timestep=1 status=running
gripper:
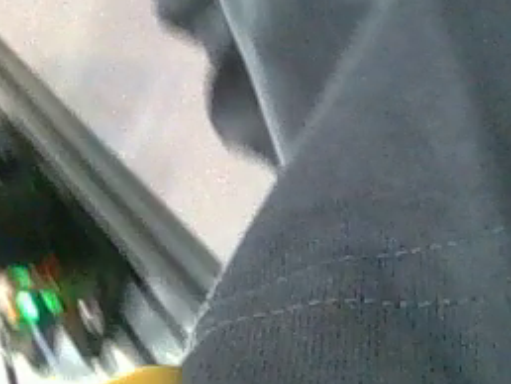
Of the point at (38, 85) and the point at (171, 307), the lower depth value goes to the point at (171, 307).
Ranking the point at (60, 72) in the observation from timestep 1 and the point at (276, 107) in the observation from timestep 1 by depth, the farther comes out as the point at (60, 72) in the observation from timestep 1.
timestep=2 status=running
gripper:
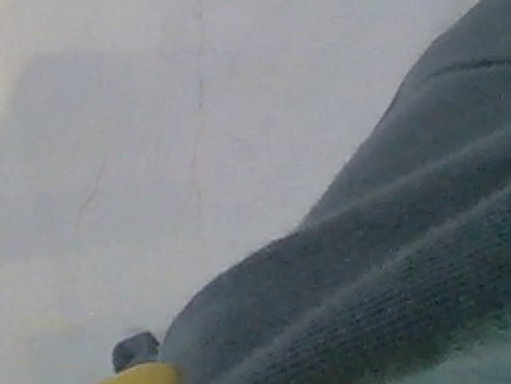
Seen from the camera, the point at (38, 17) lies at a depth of 584 mm.
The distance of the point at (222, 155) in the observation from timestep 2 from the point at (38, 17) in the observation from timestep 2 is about 240 mm.
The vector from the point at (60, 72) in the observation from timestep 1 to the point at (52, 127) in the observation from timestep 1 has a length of 36 mm.
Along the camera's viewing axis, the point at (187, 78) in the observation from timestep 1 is 357 mm out.
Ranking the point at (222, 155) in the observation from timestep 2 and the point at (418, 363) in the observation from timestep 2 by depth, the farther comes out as the point at (222, 155) in the observation from timestep 2.
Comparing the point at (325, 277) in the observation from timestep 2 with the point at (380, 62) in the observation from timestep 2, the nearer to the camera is the point at (325, 277) in the observation from timestep 2.
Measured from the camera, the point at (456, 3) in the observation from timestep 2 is 311 mm away.
